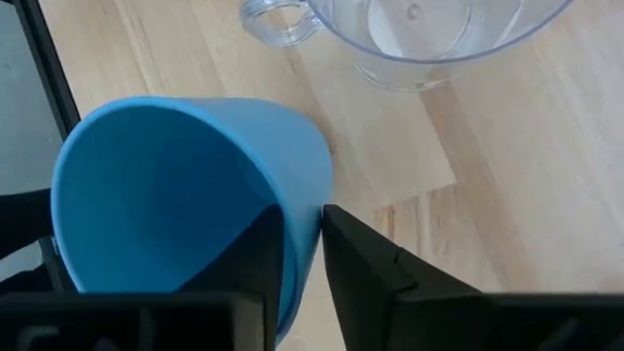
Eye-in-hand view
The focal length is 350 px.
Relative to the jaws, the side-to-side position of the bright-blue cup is 5 cm left.
